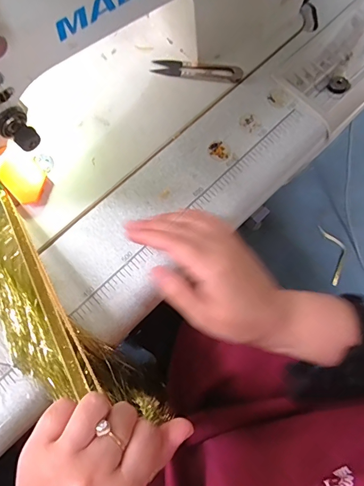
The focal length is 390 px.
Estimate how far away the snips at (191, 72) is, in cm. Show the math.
Edges: (151, 68), (242, 77)
True size: about 10.5 cm
Apparent size = sqrt((242 - 151)^2 + (77 - 68)^2) = 91 px
Depth = focal length * true size / apparent size = 390 * 10.5 / 91 = 45.0 cm
